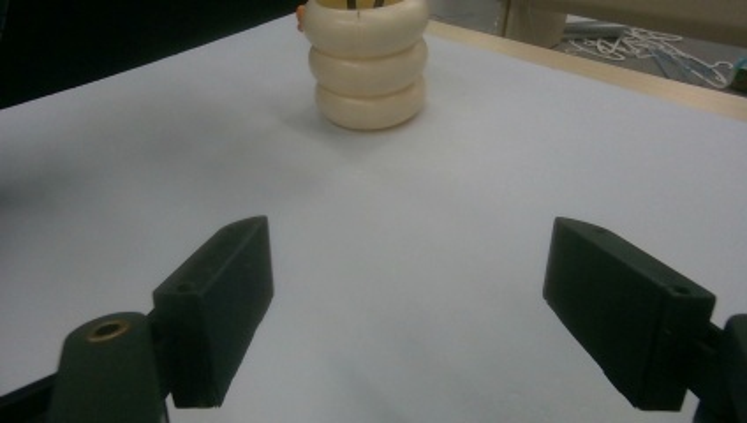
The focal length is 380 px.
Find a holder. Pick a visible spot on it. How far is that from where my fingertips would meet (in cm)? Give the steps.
Where the fingertips would meet: pixel (403, 234), depth ~ 11.2 cm
Holder: pixel (369, 74), depth ~ 29.7 cm
Forward = object depth - fingertip depth = 29.7 - 11.2 = 18.5 cm
Right of the fingertips ~ -1.2 cm
Down from the fingertips ~ -11.2 cm
Distance = sqrt(forward**2 + right**2 + down**2) = sqrt(18.5**2 + (-1.2)**2 + (-11.2)**2) = 21.7 cm
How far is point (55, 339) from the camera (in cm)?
20.8
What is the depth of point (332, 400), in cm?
17.7
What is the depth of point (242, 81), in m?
0.424
